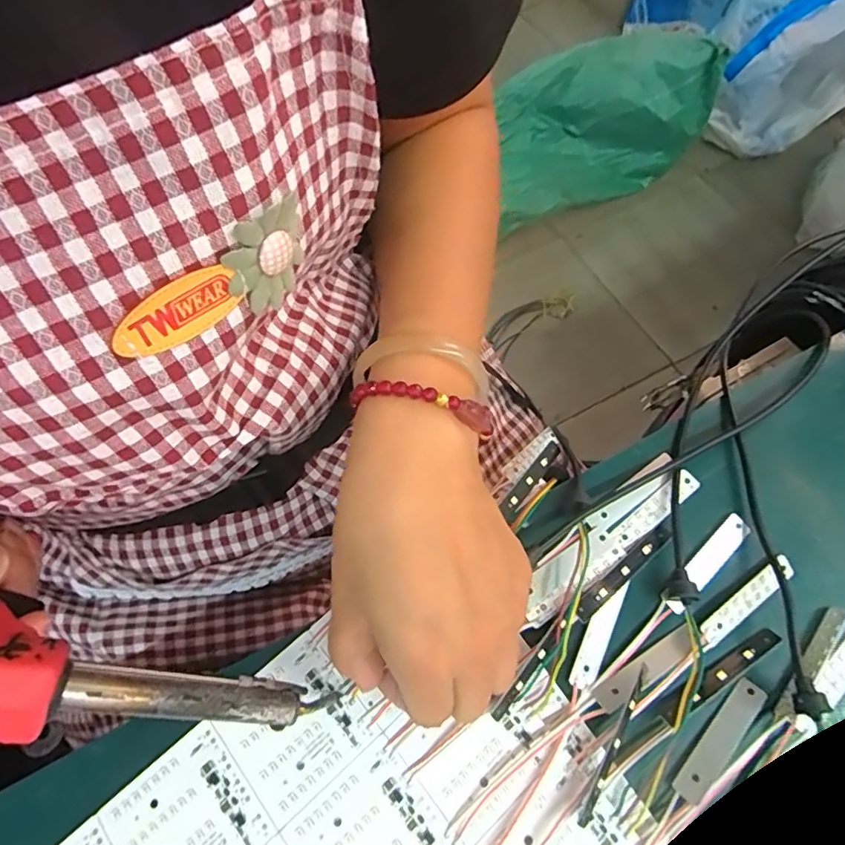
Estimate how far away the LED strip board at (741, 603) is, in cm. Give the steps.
Opposite edges: (701, 642), (789, 561)
True span ≈ 5.7 cm
Apparent span = √((789 - 701)² + (642 - 561)²) = 120 px
Focal length ≈ 550 px
Distance = focal length · true span / apparent span = 550 · 5.7 / 120 = 26.1 cm
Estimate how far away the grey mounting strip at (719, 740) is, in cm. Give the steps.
Opposite edges: (756, 685), (682, 799)
True span ≈ 6.0 cm
Apparent span = √((756 - 682)² + (799 - 685)²) = 136 px
Distance = focal length · true span / apparent span = 550 · 6.0 / 136 = 24.3 cm
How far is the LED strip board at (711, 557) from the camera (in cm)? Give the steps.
Opposite edges: (743, 521), (668, 606)
True span ≈ 5.6 cm
Apparent span = √((743 - 668)² + (606 - 521)²) = 113 px
Distance = focal length · true span / apparent span = 550 · 5.6 / 113 = 27.3 cm
